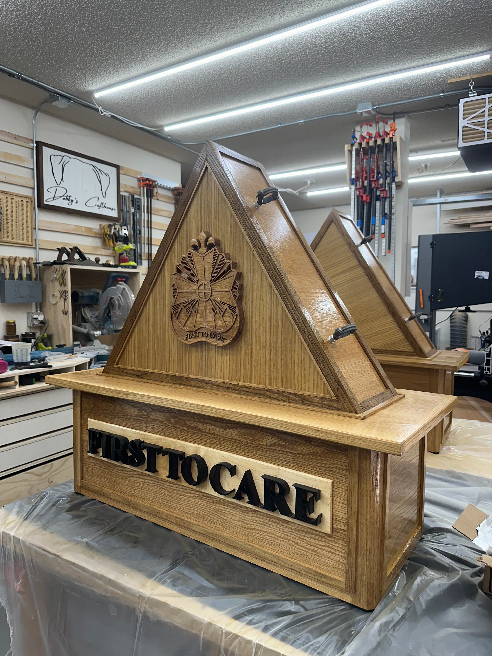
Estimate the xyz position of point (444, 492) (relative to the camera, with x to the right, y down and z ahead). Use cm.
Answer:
(70, 57, 152)

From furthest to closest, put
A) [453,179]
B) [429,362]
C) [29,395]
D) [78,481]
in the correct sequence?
1. [453,179]
2. [29,395]
3. [429,362]
4. [78,481]

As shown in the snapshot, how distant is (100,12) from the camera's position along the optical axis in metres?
2.54

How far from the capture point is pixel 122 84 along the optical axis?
135 inches

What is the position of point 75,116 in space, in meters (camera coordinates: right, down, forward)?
(-1.58, -1.96, 4.02)

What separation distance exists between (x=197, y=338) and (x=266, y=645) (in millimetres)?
718

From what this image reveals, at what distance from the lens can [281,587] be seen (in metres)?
0.98

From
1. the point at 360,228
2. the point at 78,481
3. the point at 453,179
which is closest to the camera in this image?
the point at 78,481

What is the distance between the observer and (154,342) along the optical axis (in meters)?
1.34

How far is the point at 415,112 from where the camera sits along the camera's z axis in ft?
13.3

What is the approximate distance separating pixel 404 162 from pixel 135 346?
3.79m

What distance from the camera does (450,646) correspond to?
2.71ft

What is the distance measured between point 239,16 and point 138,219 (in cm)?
267

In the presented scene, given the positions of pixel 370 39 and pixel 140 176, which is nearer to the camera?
pixel 370 39

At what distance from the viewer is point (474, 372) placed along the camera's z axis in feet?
13.2

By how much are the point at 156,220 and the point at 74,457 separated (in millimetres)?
4146

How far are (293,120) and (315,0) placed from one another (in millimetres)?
1709

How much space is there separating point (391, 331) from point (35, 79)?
324 cm

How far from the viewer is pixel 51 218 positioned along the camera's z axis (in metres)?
3.96

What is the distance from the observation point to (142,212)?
16.4 ft

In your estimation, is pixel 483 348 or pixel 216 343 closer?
pixel 216 343

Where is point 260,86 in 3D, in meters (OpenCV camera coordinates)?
(0.12, -1.97, 3.54)

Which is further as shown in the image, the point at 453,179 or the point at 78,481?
the point at 453,179
